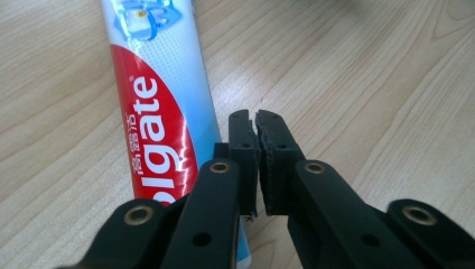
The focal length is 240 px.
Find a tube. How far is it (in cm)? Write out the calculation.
Location: (161, 112)
Edges: (120, 104), (209, 89)
Span in the image = √((209 - 120)² + (104 - 89)²) = 90 px
Actual span ≈ 4.0 cm
Depth = focal length × actual span / span in the image = 240 × 4.0 / 90 = 10.7 cm
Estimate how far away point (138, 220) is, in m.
0.058
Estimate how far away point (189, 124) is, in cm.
10.3
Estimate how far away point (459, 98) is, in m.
0.159
